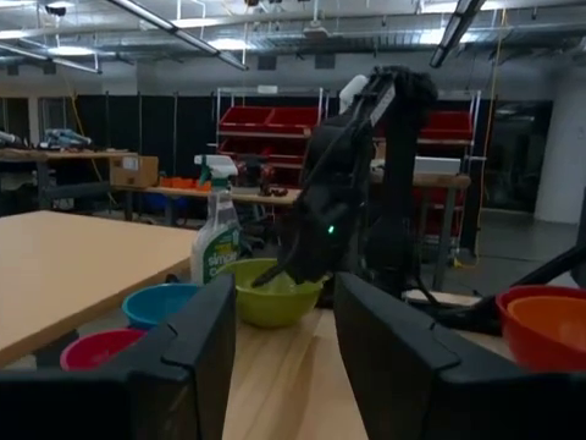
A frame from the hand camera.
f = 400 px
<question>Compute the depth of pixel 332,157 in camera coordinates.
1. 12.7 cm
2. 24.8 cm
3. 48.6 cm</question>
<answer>3</answer>
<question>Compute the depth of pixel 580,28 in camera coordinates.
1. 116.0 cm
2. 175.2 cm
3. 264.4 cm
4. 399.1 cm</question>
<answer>4</answer>
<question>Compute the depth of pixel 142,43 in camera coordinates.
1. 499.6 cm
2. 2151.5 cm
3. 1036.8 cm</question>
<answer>1</answer>
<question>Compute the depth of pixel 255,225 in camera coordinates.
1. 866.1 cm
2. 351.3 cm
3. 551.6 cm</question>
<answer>2</answer>
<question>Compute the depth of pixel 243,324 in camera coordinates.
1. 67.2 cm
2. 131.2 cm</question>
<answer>1</answer>
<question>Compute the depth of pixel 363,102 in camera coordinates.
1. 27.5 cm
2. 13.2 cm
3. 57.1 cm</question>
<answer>3</answer>
